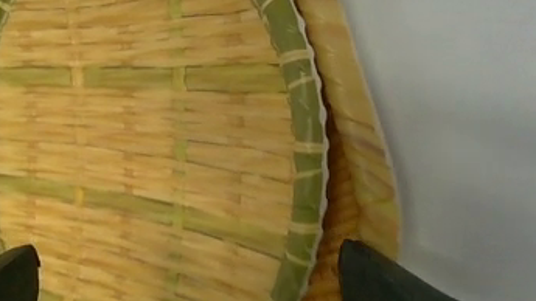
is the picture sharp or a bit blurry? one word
blurry
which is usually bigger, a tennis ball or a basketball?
a basketball
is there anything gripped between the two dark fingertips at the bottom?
no, nothing gripped
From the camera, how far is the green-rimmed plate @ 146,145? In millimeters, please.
201 millimetres or so.
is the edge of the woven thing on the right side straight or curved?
gently curved
